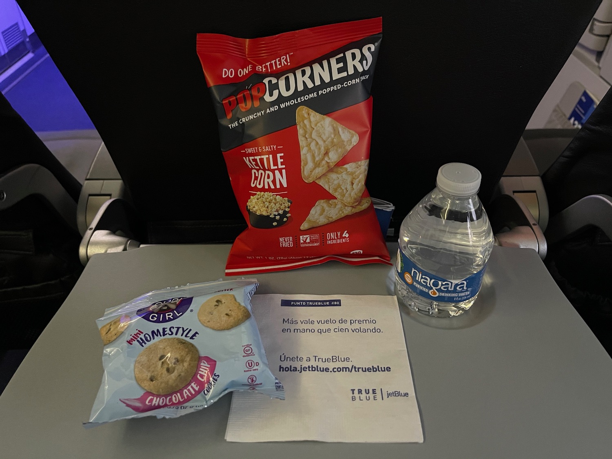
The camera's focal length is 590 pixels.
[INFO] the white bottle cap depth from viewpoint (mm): 394
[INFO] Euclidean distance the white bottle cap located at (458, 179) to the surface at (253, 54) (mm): 168
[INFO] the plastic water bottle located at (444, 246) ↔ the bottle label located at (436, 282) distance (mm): 62
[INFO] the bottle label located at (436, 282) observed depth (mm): 414
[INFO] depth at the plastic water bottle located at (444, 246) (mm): 468
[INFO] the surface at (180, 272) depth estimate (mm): 481
